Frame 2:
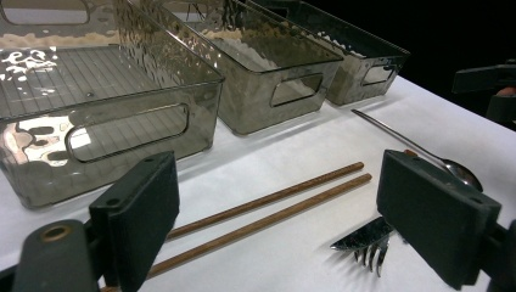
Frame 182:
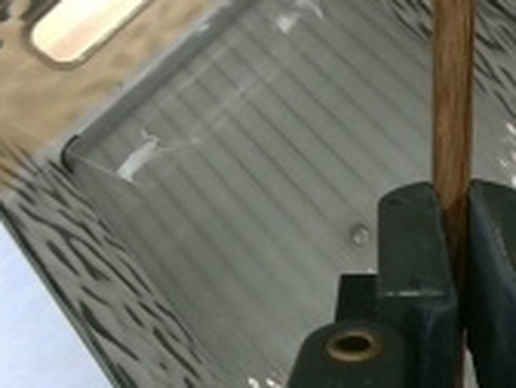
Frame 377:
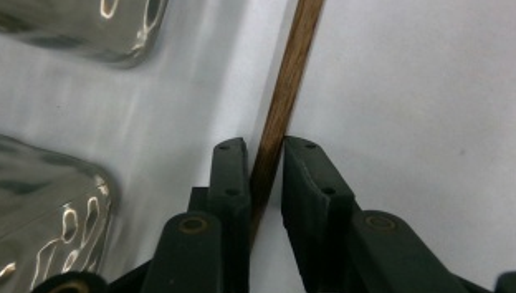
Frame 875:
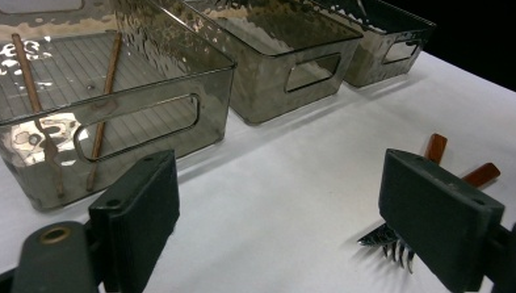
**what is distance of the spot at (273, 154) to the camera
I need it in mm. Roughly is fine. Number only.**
263

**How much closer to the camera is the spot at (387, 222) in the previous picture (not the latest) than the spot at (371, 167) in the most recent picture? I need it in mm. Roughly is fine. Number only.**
205

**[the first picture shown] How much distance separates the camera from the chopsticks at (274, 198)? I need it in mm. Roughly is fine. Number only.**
229

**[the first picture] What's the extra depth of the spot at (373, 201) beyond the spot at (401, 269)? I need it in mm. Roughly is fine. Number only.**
53

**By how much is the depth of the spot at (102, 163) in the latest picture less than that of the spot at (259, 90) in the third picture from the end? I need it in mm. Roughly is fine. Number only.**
107

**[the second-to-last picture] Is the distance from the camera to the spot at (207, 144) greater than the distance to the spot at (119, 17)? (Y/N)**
Y.

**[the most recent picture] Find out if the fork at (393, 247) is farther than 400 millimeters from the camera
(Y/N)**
N.

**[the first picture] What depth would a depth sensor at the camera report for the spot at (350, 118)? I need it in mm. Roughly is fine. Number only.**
374

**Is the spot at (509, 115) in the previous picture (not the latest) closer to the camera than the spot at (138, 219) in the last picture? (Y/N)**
N.

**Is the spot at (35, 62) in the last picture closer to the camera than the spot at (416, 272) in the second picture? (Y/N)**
N.

